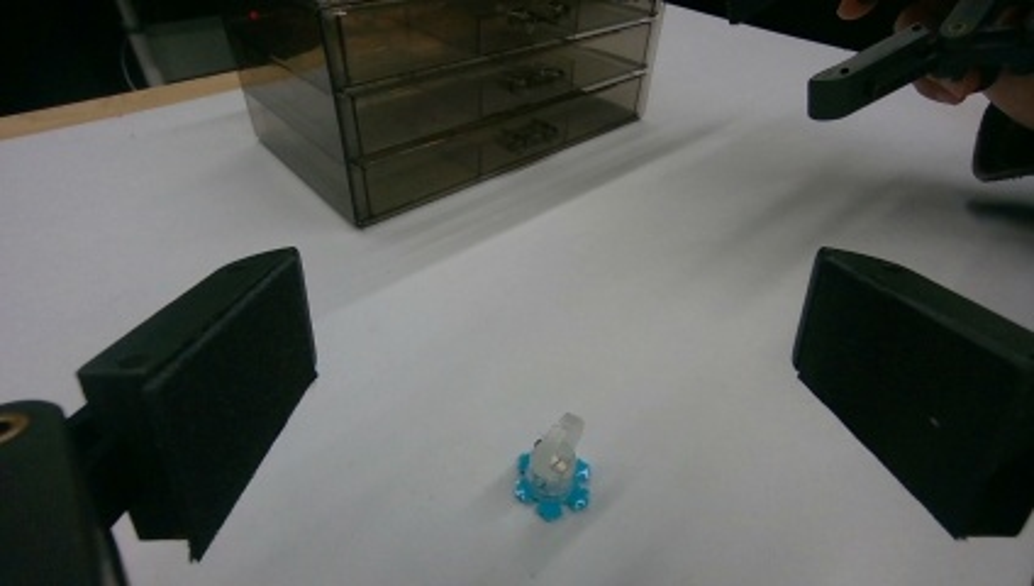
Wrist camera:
the drawer seen at column 393, row 115 width across: 27mm
the drawer seen at column 393, row 115–the small blue-based toy seen at column 554, row 472 distance: 182mm
the small blue-based toy seen at column 554, row 472-the drawer seen at column 393, row 115 closer to camera: the small blue-based toy
